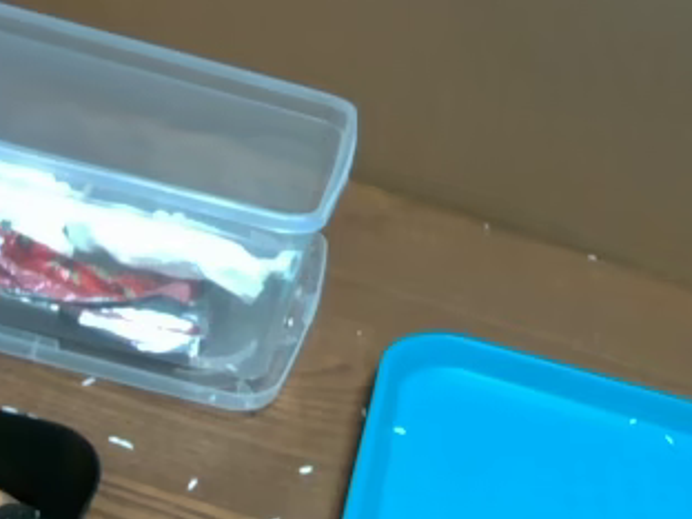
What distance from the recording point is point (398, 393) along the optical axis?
379mm

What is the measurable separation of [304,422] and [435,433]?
0.07 metres

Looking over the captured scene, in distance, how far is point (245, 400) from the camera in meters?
0.34

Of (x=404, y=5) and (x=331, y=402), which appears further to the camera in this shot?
(x=404, y=5)

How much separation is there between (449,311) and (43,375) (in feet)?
0.81

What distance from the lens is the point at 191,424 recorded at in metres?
0.33

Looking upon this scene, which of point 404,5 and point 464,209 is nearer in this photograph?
point 404,5

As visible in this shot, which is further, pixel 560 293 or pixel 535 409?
pixel 560 293

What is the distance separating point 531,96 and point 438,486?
34.4cm

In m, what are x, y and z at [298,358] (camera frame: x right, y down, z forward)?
(-0.025, 0.054, 0.394)

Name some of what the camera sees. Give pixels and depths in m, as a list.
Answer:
- red wrapper [16, 260]: 0.348 m

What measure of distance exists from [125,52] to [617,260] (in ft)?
1.38

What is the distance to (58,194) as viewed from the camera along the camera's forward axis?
0.33 m

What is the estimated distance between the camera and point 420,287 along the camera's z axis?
0.49 meters

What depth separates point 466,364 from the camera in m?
0.41

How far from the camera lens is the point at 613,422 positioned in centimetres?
40.3

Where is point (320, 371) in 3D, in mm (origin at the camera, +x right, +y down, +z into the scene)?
(-13, 61, 389)

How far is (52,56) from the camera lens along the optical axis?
1.523ft
